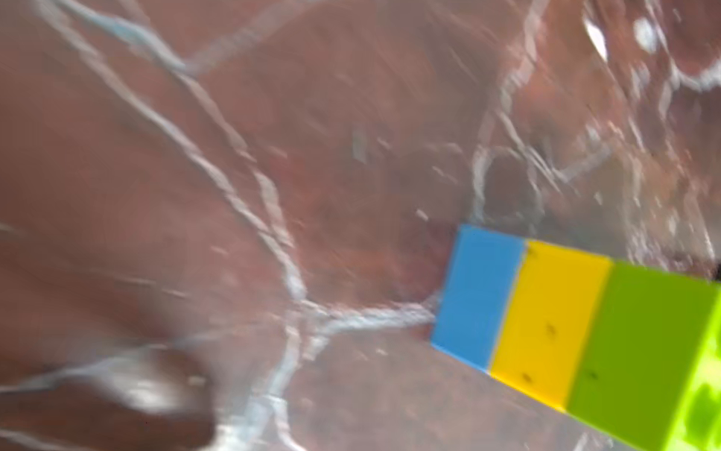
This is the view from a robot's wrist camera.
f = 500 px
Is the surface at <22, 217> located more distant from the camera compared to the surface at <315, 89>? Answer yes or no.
No.
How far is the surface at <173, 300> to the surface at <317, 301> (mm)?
Just about 34 millimetres.
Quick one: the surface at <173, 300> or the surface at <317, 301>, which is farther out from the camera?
The surface at <317, 301> sits farther back.
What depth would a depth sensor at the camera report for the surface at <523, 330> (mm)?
It's roughly 123 millimetres from the lens.
